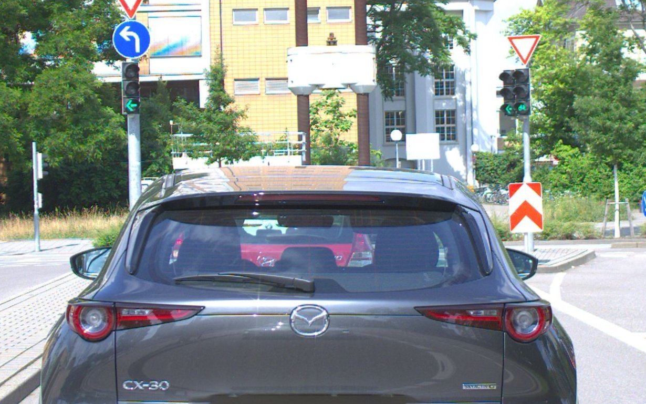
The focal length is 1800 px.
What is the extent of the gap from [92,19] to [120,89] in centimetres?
971

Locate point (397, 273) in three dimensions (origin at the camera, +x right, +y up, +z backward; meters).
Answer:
(0.25, -0.24, -6.16)

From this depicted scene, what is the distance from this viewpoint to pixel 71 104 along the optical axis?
66.7 metres

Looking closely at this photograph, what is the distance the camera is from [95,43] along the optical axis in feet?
222

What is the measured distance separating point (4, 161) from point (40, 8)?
815 centimetres

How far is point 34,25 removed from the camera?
77.5 m

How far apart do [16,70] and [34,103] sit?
6.78 feet

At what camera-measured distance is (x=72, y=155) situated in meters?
67.0

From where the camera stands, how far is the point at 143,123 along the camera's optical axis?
74.3 meters

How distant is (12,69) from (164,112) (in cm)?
963

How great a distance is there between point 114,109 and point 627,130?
22.9 meters

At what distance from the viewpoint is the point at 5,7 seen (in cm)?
6533

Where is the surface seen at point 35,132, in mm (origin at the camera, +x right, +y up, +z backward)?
(-10603, 2562, -66197)

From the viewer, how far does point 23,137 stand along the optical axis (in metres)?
65.9

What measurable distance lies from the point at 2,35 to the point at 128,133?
6.06m

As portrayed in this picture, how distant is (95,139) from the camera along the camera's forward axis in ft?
222

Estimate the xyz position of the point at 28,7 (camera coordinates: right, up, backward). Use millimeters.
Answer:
(-10804, 7080, -65867)

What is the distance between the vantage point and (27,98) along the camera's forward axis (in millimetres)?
65357
